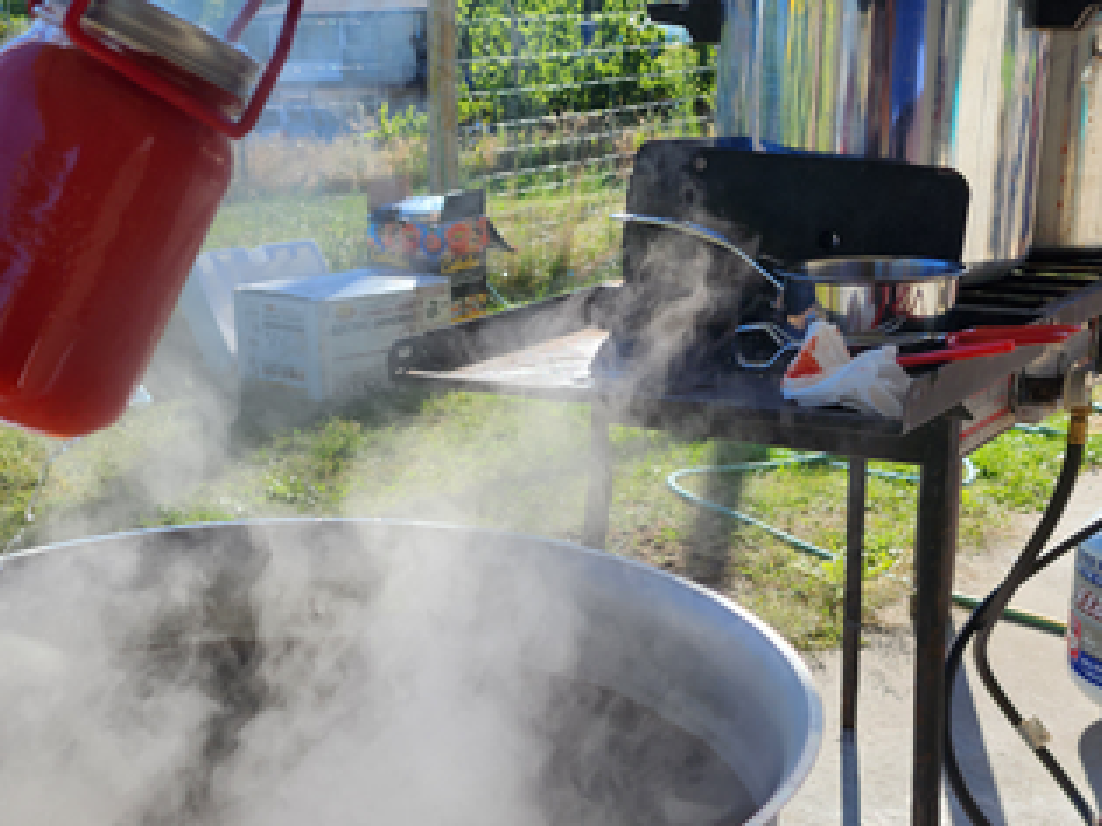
| the metal pan major axis length | 36 centimetres |
| distant one of the black hose at column 991, row 684, the metal pan | the black hose |
